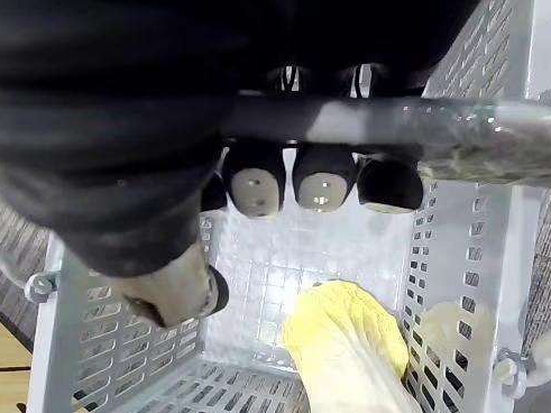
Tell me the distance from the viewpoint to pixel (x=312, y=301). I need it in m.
0.337
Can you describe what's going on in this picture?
A dark robotic hand with pale fingertip pads hangs over a light grey basket with slotted sides. Inside the basket lies a yellow and white item that looks like a head of Chinese cabbage. A shiny bar crosses the view near the fingers.
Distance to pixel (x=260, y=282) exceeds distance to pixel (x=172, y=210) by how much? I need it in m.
0.303
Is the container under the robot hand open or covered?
It is open at the top.
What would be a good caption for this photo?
A robot hand reaches over a grey plastic basket holding a pale yellow, cabbage-like item.
